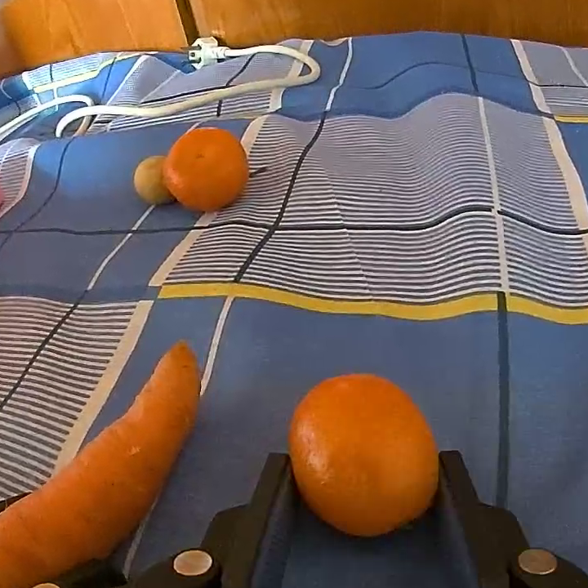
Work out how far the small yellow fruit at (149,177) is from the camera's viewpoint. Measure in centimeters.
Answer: 22.6 centimeters
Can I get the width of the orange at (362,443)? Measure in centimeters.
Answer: 3.1 centimeters
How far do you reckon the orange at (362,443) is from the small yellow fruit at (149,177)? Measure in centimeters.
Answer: 19.1 centimeters
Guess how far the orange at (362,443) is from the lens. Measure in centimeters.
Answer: 10.2 centimeters
